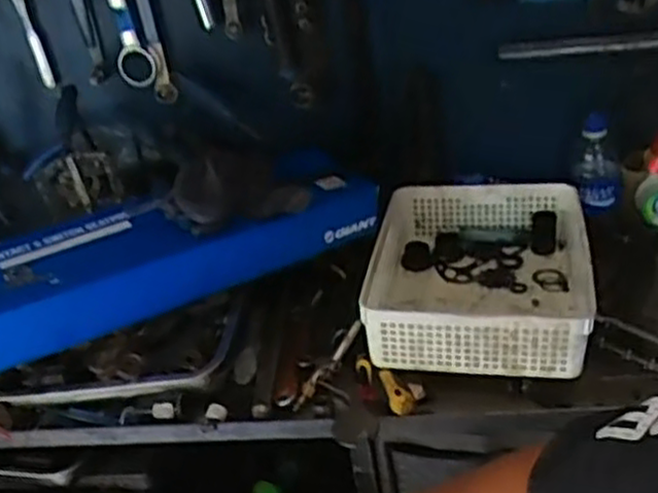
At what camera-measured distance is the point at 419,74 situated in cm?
102.4

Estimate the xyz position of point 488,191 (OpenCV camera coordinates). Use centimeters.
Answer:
(22.0, -7.4, 107.9)

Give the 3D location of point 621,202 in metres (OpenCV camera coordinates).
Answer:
(0.396, -0.059, 1.061)

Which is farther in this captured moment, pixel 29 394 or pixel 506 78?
pixel 506 78

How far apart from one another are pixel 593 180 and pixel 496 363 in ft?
1.235

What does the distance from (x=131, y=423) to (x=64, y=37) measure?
54.1cm

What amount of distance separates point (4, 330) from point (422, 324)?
0.428 meters

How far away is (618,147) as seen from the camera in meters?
1.073

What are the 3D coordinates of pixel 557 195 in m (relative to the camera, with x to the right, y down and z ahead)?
(0.308, -0.068, 1.054)

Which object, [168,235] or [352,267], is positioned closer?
[168,235]

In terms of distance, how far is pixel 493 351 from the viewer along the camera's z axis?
82.0cm

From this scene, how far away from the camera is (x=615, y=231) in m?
1.054

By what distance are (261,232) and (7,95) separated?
1.618 ft

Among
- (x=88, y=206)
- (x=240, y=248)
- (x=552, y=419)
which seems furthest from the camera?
(x=88, y=206)

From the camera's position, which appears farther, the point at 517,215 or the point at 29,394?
the point at 517,215

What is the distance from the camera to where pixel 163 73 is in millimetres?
1061

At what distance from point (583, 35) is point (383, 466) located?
0.600 metres

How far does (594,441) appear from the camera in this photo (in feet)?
1.153

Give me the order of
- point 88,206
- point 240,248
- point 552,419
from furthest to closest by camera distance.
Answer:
point 88,206 > point 240,248 > point 552,419

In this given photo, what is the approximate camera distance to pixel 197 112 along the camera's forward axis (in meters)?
1.076

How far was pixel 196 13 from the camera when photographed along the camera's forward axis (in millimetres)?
1016

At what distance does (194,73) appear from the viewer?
1.068 meters

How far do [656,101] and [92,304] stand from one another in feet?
2.473
